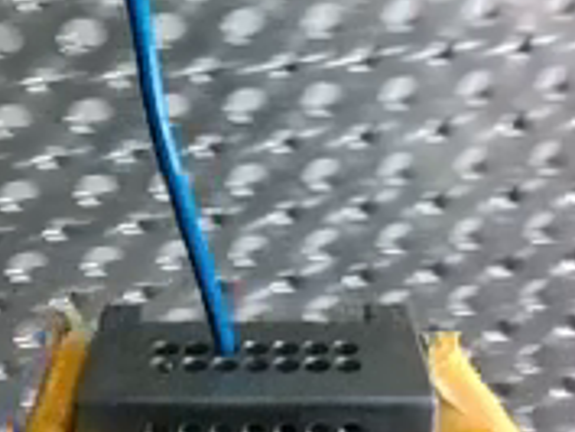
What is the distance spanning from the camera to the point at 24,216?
9.96 inches

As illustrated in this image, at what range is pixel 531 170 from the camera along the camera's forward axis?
264 millimetres

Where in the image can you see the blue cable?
(154, 86)

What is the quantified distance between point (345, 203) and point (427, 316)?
0.042m

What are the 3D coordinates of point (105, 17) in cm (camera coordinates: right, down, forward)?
(-4.5, -4.9, 23.8)

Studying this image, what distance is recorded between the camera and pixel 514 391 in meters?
0.287

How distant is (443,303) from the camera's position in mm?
275

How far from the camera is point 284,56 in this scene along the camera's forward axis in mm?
247

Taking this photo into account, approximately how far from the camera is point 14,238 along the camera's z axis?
255mm

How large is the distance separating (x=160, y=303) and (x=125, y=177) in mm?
38

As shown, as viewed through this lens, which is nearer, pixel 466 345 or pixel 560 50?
pixel 560 50

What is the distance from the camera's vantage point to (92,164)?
0.250 meters

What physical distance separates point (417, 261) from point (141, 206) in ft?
0.252

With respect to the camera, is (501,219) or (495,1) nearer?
(495,1)

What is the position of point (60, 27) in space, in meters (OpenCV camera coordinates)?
(-0.056, -0.046, 0.238)

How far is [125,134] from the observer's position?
24.9 cm

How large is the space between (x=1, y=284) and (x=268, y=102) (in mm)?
86

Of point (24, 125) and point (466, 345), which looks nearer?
point (24, 125)
